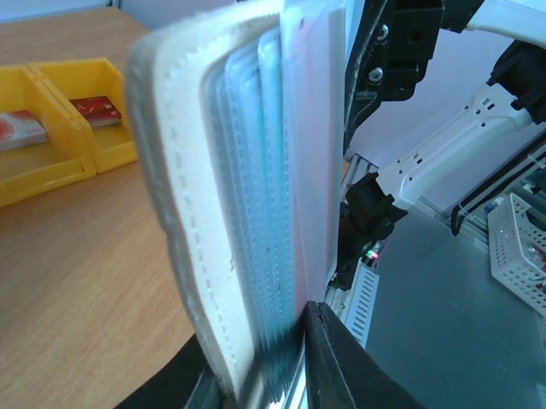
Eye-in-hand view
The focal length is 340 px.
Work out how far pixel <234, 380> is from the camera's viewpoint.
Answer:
0.072 metres
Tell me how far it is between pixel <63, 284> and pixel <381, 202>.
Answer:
0.426 metres
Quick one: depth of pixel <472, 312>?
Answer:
0.643 metres
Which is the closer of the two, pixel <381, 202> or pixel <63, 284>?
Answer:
pixel <63, 284>
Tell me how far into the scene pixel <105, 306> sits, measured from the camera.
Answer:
0.384 metres
